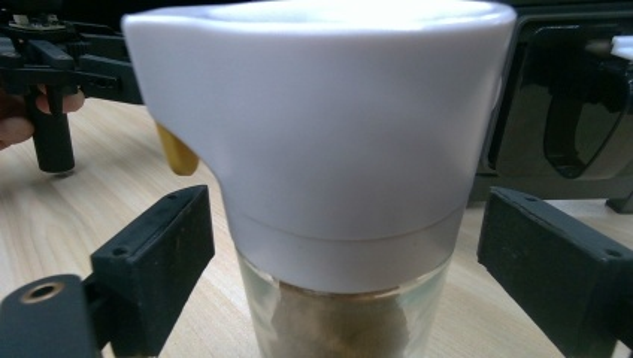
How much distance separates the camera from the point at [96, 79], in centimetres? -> around 19.2 cm
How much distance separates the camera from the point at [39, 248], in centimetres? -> around 21.0 cm
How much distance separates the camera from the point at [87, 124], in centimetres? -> around 37.7 cm
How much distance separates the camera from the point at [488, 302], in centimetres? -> around 17.6 cm
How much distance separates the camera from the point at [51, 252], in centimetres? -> around 20.7 cm
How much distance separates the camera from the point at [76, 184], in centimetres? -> around 27.3 cm
